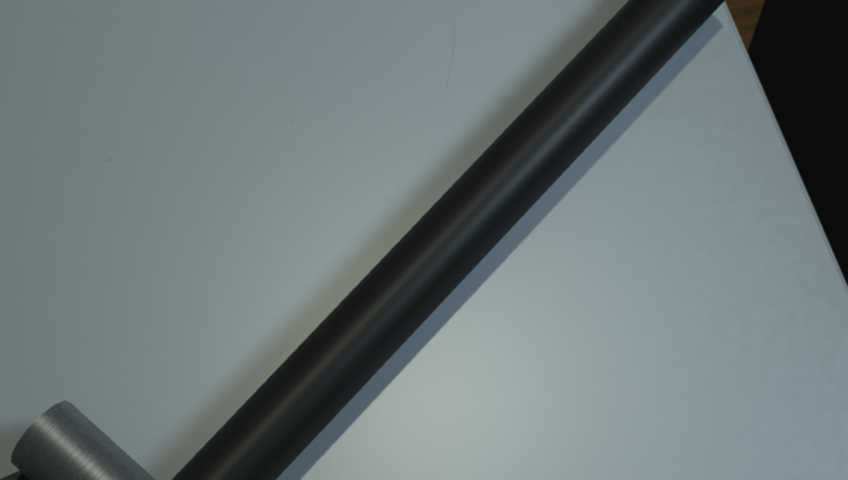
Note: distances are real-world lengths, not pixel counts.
dist point (x=273, y=216) to point (x=360, y=282)	1.9 in.
point (x=454, y=273) z distance from camera	28.8 in.
estimated depth of point (x=103, y=117)	30.4 in.
point (x=360, y=282) observed depth	28.7 in.
point (x=273, y=216) camera depth	29.9 in.
point (x=407, y=338) range from camera	28.7 in.
